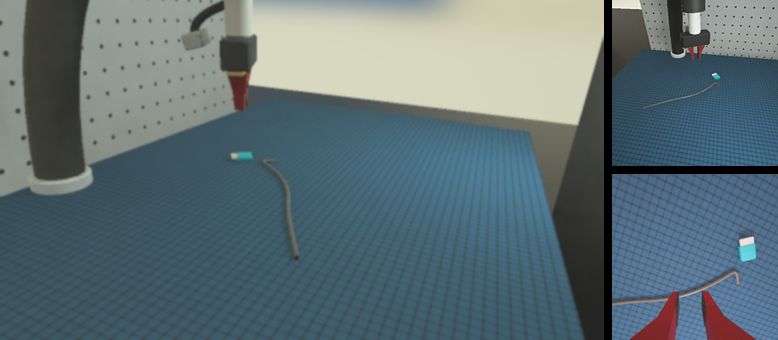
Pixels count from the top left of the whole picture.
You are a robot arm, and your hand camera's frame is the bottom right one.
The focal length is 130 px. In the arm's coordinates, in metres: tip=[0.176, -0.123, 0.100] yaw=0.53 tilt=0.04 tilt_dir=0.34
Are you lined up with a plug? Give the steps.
Plug: at (747, 249)
Going straight down, the gripper lands at: (687, 257)
Offset right in the picture ≈ 0.105 m
Offset up in the picture ≈ 0.016 m
Picture right, in the arm's axes = (cos(yaw), sin(yaw)) = (cos(0.53), sin(0.53)) = (0.863, 0.506)
Picture up, in the arm's axes = (-sin(yaw), cos(yaw)) = (-0.506, 0.863)
Move = offset right * picture right + offset up * picture up = 0.105 * (0.863, 0.506) + 0.016 * (-0.506, 0.863) = (0.083, 0.067) m
New position = tip + move = (0.176, -0.123) + (0.083, 0.067) = (0.259, -0.056) m
Distance to move = sqrt(0.083^2 + 0.067^2) = 0.107 m
Lined up (within 0.02 m)? 0.107 >= 0.02, so no
